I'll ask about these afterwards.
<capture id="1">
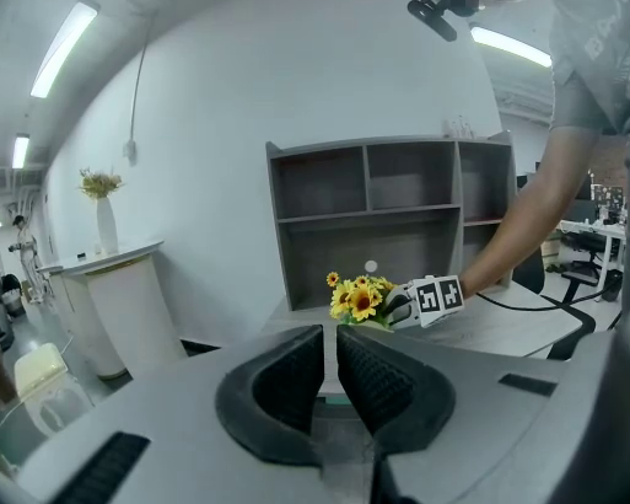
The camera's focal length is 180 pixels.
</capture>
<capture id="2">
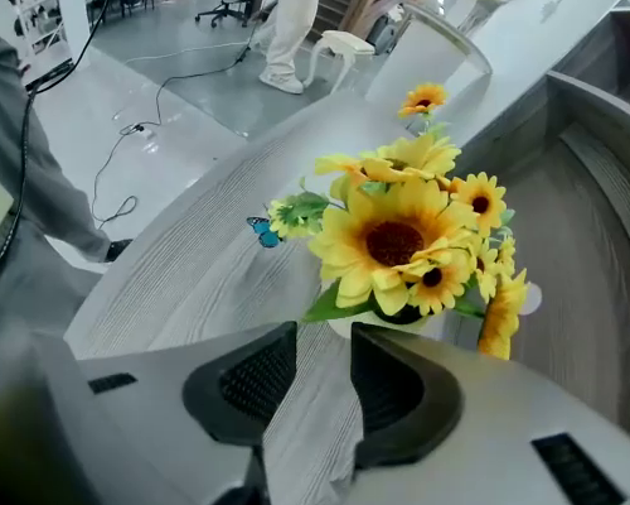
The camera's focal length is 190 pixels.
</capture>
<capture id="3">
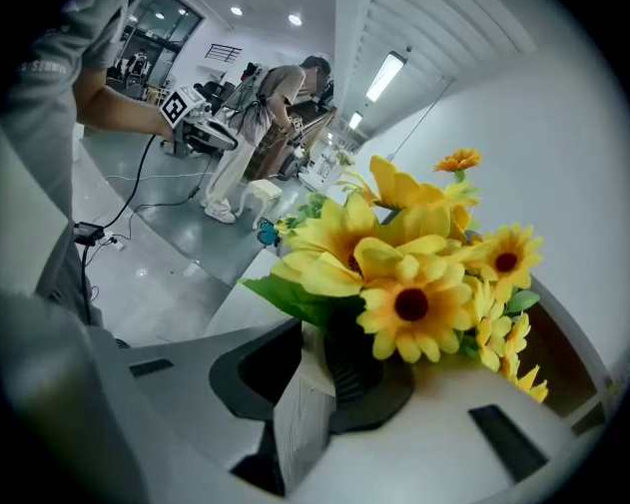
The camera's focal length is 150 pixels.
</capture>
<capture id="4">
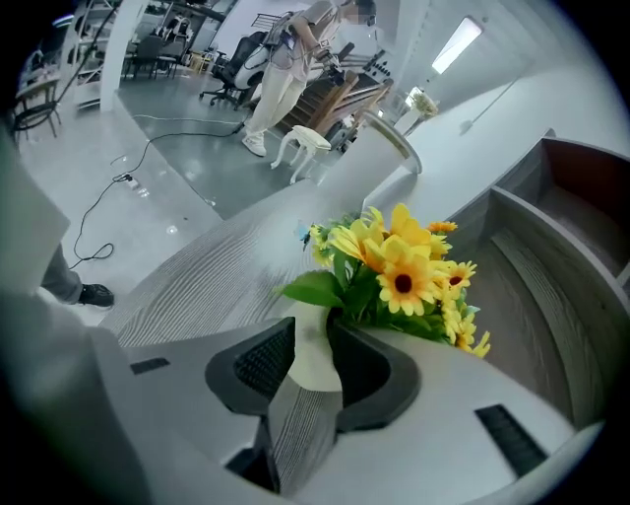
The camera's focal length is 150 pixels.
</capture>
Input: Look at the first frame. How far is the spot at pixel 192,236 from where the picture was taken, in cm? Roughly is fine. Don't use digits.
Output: eighty-four centimetres
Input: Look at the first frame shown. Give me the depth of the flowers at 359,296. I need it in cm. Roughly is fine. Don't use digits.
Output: forty-three centimetres
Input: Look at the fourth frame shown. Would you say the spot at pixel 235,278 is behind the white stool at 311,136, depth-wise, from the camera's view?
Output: no
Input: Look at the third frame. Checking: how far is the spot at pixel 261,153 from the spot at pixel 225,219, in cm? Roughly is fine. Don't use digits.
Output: one hundred forty-eight centimetres
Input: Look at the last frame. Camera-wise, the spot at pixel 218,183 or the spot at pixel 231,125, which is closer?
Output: the spot at pixel 218,183
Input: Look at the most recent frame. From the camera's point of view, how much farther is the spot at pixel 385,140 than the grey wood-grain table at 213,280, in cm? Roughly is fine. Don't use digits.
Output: forty-two centimetres
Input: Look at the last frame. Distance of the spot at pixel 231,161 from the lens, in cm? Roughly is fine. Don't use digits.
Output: eighty-eight centimetres
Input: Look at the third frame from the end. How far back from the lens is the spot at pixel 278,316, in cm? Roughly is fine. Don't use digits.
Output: nineteen centimetres
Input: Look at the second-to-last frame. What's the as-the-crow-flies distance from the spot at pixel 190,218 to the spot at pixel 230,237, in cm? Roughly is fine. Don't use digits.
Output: thirty-eight centimetres
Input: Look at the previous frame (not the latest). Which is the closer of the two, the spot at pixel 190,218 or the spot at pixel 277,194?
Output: the spot at pixel 190,218
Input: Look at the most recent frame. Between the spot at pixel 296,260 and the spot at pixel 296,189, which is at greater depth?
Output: the spot at pixel 296,189
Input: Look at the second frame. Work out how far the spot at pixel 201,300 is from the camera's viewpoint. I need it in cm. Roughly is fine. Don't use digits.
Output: eighteen centimetres
